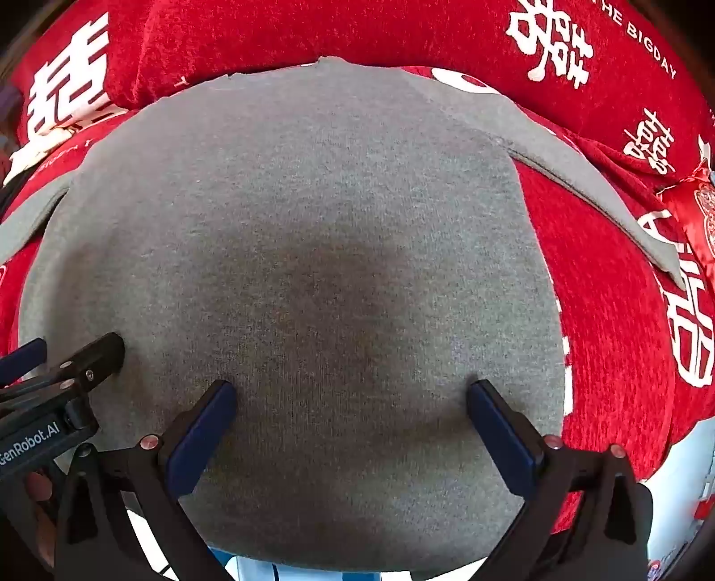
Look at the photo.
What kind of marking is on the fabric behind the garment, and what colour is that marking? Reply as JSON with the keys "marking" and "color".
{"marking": "printed characters and lettering", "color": "white"}
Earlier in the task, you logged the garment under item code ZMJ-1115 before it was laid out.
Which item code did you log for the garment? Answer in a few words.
Item code ZMJ-1115
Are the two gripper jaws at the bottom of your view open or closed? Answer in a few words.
Open, spread apart
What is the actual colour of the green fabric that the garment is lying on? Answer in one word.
Red
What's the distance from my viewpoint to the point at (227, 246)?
I'd say 126 mm.
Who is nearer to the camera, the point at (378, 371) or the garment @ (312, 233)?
The point at (378, 371) is nearer the lens.
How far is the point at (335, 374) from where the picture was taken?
Roughly 106 mm from the viewpoint.
